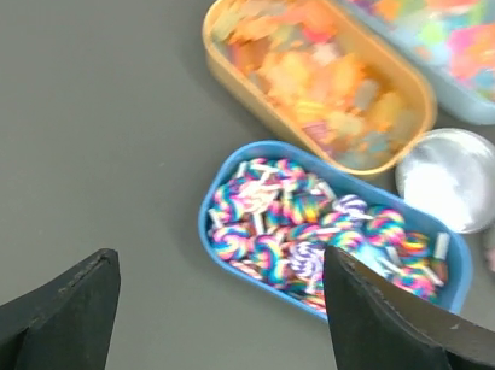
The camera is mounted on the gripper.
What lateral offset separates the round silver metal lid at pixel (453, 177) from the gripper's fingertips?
0.191 meters right.
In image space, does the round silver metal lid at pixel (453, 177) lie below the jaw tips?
No.
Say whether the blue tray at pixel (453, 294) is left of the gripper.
No.
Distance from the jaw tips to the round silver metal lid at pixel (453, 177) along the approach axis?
Around 0.181 meters.
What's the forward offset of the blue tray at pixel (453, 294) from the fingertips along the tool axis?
Around 0.082 meters.
